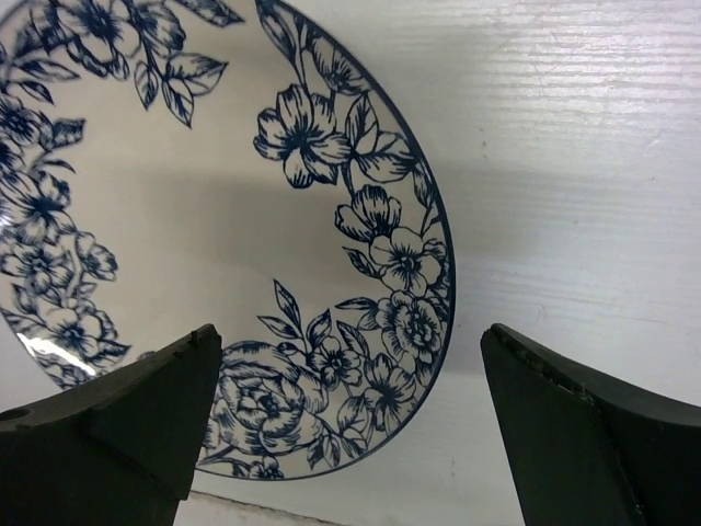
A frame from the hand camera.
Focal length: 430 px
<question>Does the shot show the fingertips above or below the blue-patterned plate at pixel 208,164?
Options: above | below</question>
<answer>below</answer>
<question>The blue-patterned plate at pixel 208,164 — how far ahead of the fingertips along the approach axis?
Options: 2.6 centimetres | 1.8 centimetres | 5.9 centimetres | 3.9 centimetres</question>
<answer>5.9 centimetres</answer>
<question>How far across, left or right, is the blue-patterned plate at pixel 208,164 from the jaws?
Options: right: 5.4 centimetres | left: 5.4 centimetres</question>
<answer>left: 5.4 centimetres</answer>
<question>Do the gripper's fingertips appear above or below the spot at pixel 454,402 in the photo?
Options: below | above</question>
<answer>above</answer>
